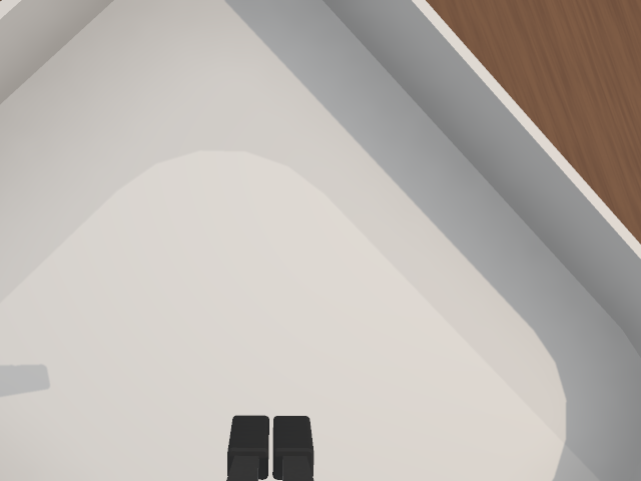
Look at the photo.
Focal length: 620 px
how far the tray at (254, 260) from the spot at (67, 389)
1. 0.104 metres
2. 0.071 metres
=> 2
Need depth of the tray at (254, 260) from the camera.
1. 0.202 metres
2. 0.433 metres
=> 1
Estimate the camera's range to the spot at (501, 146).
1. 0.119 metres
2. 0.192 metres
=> 2
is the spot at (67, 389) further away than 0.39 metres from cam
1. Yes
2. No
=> 2
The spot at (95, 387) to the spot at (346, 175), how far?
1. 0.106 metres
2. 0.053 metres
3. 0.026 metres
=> 1
